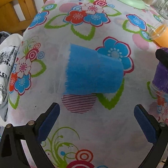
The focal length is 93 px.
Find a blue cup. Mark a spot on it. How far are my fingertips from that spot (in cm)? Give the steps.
Where the fingertips would meet: at (95, 101), depth ≈ 13.1 cm
Blue cup: at (94, 73), depth ≈ 9.8 cm
Forward = object depth - fingertip depth = 9.8 - 13.1 = -3.3 cm
Right of the fingertips ≈ -0.2 cm
Down from the fingertips ≈ -3.9 cm
Distance = √(forward² + right² + down²) = √((-3.3)² + (-0.2)² + (-3.9)²) = 5.1 cm
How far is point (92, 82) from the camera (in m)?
0.100
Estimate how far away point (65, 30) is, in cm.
18.2
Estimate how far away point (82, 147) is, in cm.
11.8
